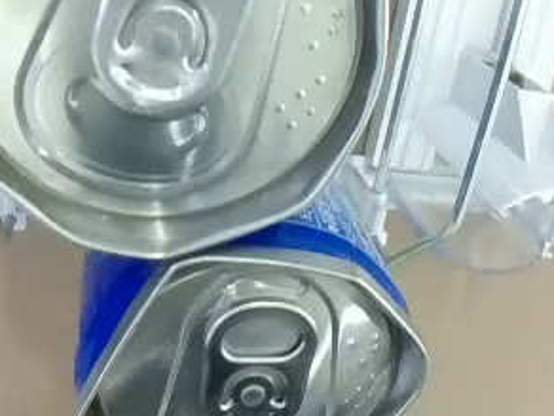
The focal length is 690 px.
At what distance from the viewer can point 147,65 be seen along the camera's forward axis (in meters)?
0.072

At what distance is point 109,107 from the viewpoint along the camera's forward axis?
73 millimetres

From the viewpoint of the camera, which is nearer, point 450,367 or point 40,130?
point 40,130

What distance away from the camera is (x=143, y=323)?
0.090 m

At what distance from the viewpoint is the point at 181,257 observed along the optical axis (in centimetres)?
8.5

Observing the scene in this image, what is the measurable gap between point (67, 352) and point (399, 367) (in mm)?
191

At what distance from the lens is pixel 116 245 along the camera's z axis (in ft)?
0.261

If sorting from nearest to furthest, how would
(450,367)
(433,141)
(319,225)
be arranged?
(319,225) → (433,141) → (450,367)

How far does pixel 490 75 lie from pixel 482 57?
13 mm

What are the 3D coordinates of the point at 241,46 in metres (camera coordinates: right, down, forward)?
(-0.004, -0.018, 0.074)

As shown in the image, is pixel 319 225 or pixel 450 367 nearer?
pixel 319 225

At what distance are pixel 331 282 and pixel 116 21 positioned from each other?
4.5cm

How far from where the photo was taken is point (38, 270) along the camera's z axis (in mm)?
240

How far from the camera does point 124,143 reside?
0.250ft

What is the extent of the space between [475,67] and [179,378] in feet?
0.540

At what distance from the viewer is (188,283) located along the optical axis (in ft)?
0.289

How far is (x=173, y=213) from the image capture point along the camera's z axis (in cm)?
8.2

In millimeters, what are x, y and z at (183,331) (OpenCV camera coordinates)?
(-12, 17, 91)

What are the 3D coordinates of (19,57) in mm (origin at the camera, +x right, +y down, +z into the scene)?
(-27, -16, 69)

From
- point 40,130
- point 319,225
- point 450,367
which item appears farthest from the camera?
point 450,367

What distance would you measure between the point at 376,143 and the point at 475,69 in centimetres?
4.2

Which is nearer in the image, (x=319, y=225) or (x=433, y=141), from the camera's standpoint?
(x=319, y=225)
